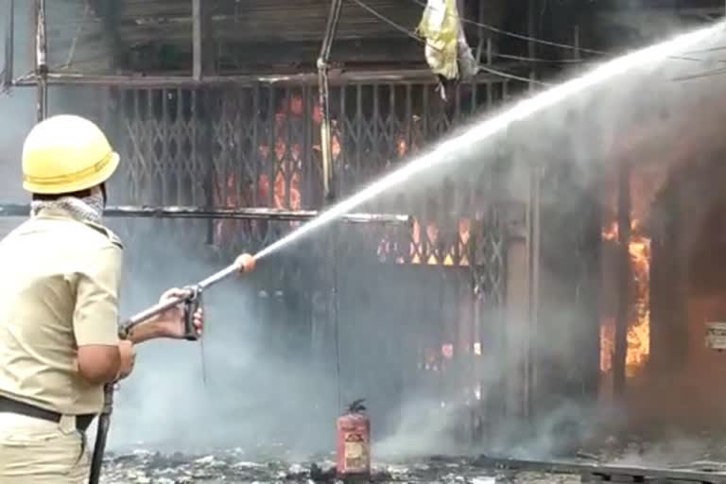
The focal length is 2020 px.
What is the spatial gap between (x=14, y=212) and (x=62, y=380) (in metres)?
9.39

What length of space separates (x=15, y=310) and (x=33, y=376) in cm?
23

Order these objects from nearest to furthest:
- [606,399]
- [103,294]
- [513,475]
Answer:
[103,294]
[513,475]
[606,399]

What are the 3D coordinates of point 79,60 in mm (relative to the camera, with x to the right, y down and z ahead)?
(-2590, -1656, 18488)

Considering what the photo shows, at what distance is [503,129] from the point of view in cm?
1615

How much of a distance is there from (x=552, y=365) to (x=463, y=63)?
11.5ft

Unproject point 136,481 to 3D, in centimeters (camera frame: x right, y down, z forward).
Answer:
(-162, 172, 1447)

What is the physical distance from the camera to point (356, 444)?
46.9ft

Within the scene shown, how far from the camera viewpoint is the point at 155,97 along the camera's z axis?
58.5ft

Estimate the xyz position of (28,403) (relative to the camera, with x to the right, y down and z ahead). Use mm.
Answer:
(-1100, 530, 6650)

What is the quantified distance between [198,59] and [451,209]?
2360 millimetres

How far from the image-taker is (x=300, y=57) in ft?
57.5

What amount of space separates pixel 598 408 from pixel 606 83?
2782 millimetres

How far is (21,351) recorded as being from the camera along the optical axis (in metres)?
6.68

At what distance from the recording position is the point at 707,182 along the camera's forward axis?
58.7 ft

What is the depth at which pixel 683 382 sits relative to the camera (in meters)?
18.3

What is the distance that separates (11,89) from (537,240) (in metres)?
4.73

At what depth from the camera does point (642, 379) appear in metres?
18.1

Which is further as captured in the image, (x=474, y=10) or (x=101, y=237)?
(x=474, y=10)

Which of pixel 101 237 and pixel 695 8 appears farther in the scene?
pixel 695 8

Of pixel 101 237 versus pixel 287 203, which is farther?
pixel 287 203

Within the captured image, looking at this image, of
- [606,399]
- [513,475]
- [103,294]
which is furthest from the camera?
[606,399]

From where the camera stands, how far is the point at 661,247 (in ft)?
58.7
